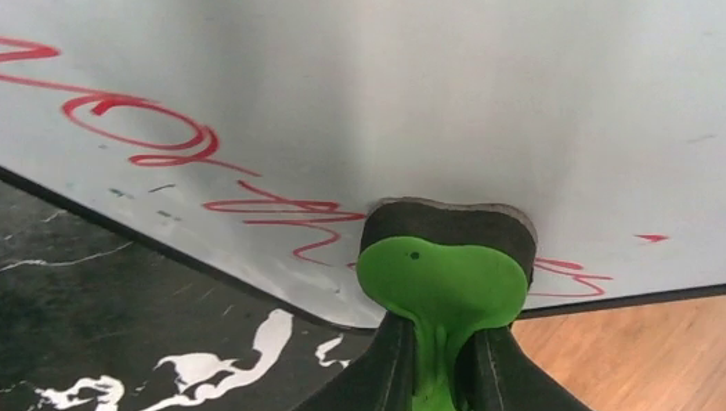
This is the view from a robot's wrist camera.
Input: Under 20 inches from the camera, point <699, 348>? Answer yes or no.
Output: Yes
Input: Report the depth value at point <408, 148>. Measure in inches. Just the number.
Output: 4.7
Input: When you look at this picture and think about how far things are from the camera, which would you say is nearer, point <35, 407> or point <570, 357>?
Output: point <35, 407>
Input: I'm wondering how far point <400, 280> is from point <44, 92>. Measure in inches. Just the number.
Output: 2.9
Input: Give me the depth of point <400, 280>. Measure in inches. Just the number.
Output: 4.9
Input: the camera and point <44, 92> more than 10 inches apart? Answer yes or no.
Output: No
